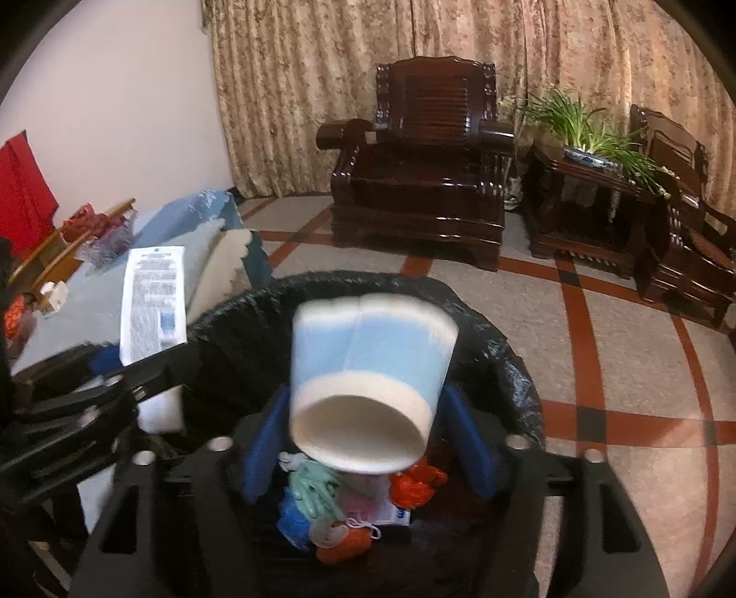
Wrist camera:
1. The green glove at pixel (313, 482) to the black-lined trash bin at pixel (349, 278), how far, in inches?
Approximately 11 inches.
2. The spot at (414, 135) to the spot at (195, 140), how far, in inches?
Approximately 71 inches.
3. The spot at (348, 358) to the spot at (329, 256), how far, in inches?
Approximately 51 inches.
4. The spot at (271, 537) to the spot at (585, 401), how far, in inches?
Approximately 34 inches.
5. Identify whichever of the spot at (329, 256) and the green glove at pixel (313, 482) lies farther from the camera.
I think the spot at (329, 256).
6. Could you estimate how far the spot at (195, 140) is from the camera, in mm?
It's about 1708 millimetres away.
